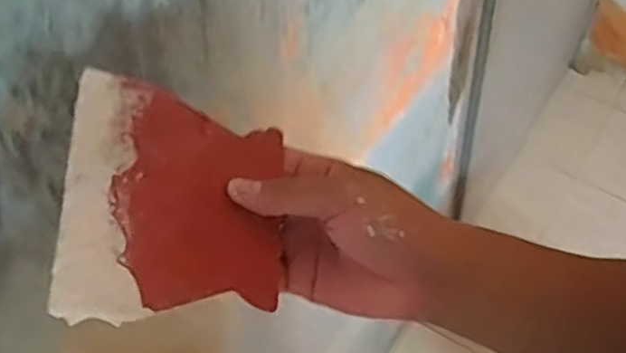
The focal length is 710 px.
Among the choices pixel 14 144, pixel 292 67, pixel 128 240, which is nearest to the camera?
pixel 128 240

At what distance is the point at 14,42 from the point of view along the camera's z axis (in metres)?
0.433

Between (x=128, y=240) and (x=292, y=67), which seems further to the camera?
(x=292, y=67)

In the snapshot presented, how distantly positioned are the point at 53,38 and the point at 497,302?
30.8 centimetres

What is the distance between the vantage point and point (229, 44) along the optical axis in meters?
0.615

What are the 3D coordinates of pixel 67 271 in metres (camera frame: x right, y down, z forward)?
(-0.112, 0.044, 0.347)

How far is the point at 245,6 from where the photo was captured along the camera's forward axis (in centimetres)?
61.0

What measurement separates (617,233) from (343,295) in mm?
1643

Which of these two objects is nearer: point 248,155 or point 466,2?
point 248,155

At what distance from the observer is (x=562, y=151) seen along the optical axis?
6.328 feet

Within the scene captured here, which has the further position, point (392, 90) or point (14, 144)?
point (392, 90)

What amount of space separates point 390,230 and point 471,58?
0.903m

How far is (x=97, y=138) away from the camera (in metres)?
0.373

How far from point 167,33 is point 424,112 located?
0.658 meters

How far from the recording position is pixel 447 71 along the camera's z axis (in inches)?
44.22

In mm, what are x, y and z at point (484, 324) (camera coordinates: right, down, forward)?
(102, 88, 408)

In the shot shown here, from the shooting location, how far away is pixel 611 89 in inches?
80.41

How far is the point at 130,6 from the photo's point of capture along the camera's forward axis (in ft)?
1.628

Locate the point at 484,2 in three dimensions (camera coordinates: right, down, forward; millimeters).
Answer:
(276, -280, 1126)

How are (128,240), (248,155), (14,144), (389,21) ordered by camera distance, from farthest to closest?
(389,21), (14,144), (248,155), (128,240)

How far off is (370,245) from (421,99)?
746 mm

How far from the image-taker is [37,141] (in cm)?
48.1
